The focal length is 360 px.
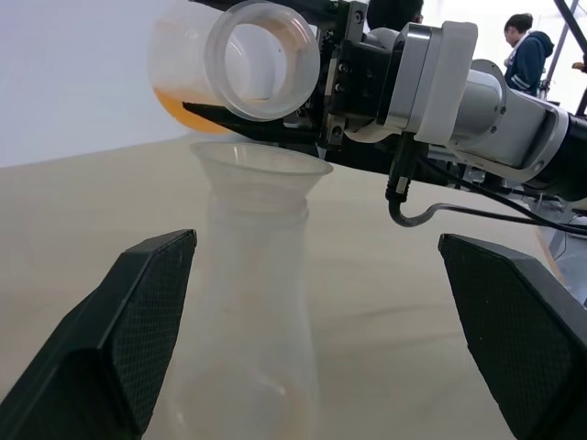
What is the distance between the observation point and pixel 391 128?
190 mm

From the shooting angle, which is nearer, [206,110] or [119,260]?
[119,260]

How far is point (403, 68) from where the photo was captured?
0.172 m

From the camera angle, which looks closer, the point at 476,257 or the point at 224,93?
the point at 476,257

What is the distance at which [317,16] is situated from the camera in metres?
0.182

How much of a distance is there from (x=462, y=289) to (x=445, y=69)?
12.2cm

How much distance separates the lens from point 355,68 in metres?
0.172

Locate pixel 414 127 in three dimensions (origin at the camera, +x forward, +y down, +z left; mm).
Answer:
(183, -48, -62)

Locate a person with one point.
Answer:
(528, 54)

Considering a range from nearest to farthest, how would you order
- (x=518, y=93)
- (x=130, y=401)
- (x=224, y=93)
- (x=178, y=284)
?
1. (x=130, y=401)
2. (x=178, y=284)
3. (x=224, y=93)
4. (x=518, y=93)

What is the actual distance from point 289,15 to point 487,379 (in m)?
0.163

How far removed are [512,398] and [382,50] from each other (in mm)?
156

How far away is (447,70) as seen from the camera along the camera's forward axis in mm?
167

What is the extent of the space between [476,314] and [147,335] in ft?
0.235

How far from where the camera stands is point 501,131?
240 mm

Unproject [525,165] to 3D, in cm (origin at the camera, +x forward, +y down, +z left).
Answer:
(25.4, -4.0, -16.6)

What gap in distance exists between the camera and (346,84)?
0.175 meters

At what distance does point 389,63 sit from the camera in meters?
0.171

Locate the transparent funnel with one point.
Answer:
(261, 164)
